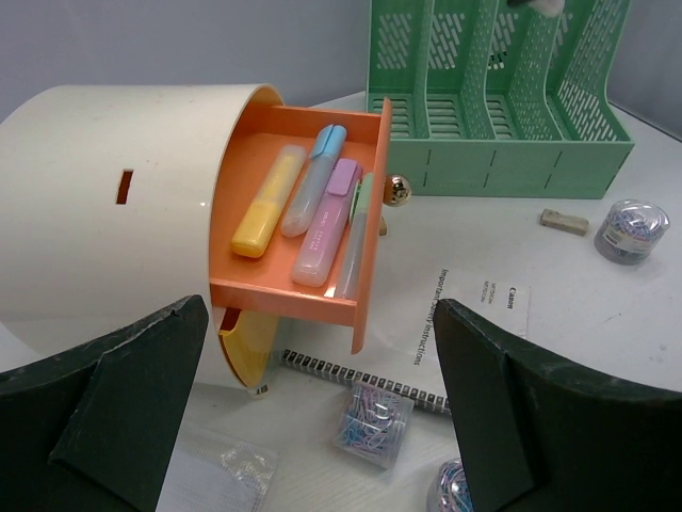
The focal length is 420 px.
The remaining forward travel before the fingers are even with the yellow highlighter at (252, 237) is ten centimetres.
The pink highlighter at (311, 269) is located eleven centimetres from the end effector's fingertips.
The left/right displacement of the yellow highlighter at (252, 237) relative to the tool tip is five centimetres left.
